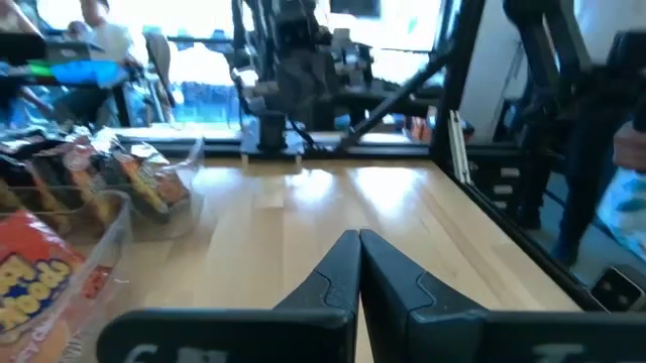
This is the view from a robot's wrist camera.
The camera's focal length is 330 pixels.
> If I'm looking through this camera, how far away is the spot at pixel (296, 71) (cm)?
40.3 centimetres
> Estimate the camera's range to the spot at pixel (317, 292). (Unit: cm)
6.4 centimetres
> Depth comparison between the spot at pixel (83, 231) and the spot at pixel (496, 24): which is farther?
the spot at pixel (496, 24)
